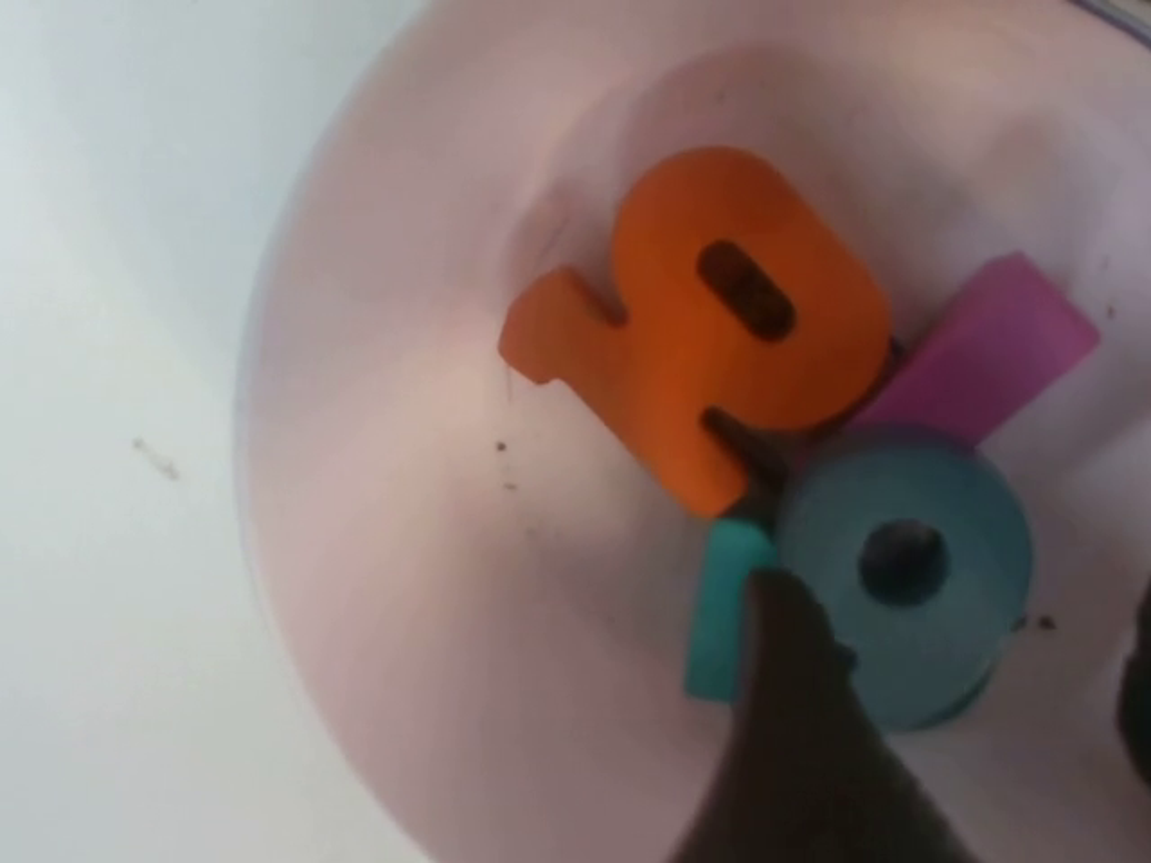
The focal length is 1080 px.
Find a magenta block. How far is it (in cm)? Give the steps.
Position in the image: (990, 351)
Opposite edges: (928, 333), (1011, 416)
Size in pixels = √((1011 - 928)² + (416 - 333)²) = 117 px
True size ≈ 1.3 cm
Distance = focal length × true size / size in pixels = 1080 × 1.3 / 117 = 12.0 cm
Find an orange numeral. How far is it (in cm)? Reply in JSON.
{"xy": [702, 322], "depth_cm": 13.0}
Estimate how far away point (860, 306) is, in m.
0.127
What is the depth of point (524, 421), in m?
0.150
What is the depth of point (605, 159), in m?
0.136
